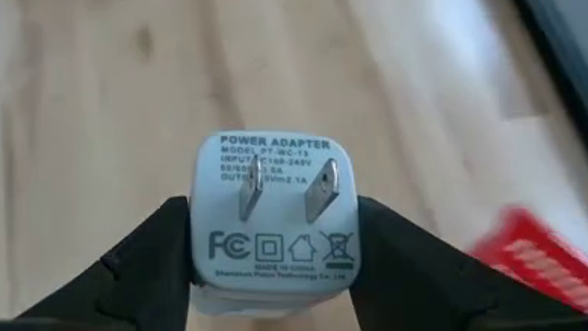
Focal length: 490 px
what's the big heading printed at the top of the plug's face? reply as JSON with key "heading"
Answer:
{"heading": "POWER ADAPTER"}
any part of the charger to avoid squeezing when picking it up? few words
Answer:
Avoid the metal prongs; grip the sides.
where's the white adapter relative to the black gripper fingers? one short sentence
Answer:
The white adapter is between the two black gripper fingers.
Depth of the spot at (206, 191) from the viewer? A rough figure will do.
Answer:
9 cm.
Depth to the spot at (408, 98), please. A rough figure will do.
Answer:
33 cm.
How far off is the spot at (451, 165) from whoever took this picture? A rough figure will do.
Answer:
32 cm.
In this picture, how far from the camera is the white power adapter plug @ (272, 216)? A rough figure will do.
Answer:
9 cm.
